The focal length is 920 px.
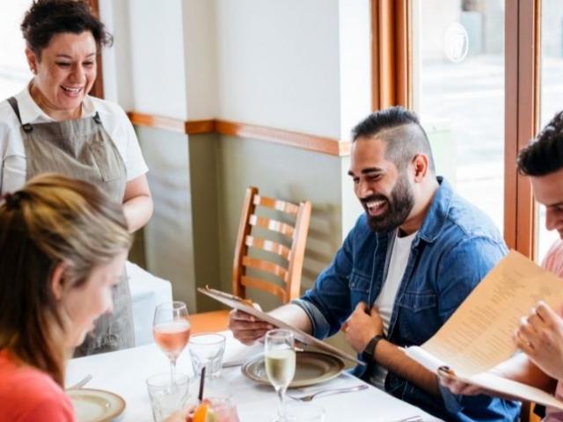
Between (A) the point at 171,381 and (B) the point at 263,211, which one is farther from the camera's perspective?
(B) the point at 263,211

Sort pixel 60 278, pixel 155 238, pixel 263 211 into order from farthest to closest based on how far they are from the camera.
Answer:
pixel 155 238, pixel 263 211, pixel 60 278

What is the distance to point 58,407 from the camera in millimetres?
1253

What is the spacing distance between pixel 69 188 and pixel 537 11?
192cm

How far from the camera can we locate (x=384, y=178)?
7.56 feet

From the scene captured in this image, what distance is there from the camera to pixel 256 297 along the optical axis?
13.8ft

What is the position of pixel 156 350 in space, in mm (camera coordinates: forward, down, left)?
(2281, 347, 312)

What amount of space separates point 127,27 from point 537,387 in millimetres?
3489

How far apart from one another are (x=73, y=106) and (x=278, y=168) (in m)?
1.47

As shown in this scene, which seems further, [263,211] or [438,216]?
[263,211]

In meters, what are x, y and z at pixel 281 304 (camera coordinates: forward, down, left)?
(3.98, 0.41, 0.00)

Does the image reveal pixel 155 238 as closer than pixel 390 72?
No

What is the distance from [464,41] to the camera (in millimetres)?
3194

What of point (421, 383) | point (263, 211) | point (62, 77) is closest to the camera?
point (421, 383)

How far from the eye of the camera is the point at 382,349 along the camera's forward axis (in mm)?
2159

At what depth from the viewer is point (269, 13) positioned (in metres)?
3.85

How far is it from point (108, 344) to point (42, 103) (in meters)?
0.71

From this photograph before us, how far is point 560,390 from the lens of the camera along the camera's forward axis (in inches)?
74.7

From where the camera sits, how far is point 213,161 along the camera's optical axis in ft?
14.7

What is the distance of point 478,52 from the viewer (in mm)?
3108

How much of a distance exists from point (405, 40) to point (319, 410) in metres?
2.01

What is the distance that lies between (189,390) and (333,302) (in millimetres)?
758

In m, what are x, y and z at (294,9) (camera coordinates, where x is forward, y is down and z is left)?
(3.65, -0.80, -0.05)
